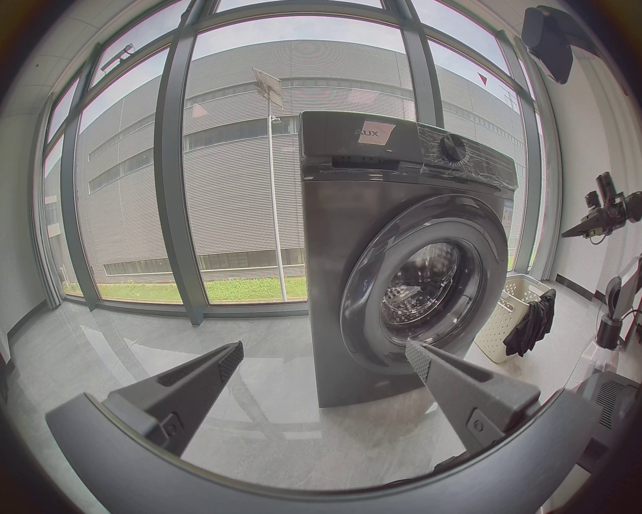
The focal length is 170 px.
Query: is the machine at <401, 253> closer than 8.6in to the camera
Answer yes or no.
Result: no
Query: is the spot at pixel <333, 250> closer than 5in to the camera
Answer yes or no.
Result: no
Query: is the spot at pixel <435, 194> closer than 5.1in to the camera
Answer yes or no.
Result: no
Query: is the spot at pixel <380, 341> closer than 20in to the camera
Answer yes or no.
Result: yes
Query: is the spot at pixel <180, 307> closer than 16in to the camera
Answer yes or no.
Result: no
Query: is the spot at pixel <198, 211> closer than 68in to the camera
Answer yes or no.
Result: yes
